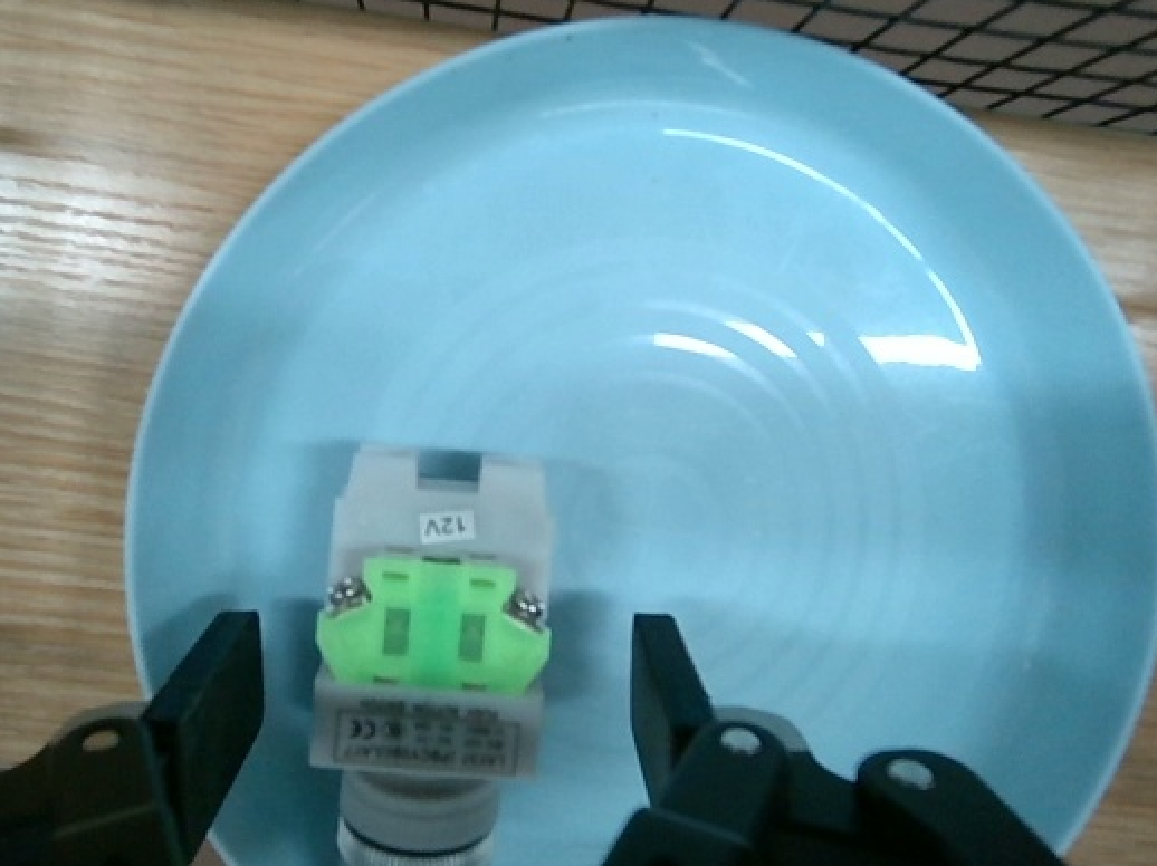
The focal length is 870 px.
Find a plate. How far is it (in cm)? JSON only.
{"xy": [782, 389], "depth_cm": 16.7}
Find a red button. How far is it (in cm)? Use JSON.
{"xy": [432, 643], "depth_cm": 13.9}
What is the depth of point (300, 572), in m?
0.160
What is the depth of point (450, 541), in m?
0.144
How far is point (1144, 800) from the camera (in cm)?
18.2
